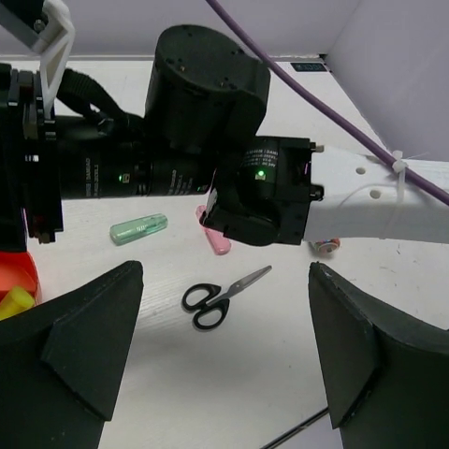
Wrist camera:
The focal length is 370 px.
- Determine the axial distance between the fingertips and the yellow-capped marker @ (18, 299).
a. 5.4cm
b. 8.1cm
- b
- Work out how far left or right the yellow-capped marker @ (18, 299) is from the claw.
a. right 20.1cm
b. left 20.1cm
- b
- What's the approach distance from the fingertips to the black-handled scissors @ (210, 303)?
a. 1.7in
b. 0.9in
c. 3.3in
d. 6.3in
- d
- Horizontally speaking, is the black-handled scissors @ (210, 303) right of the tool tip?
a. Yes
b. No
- b
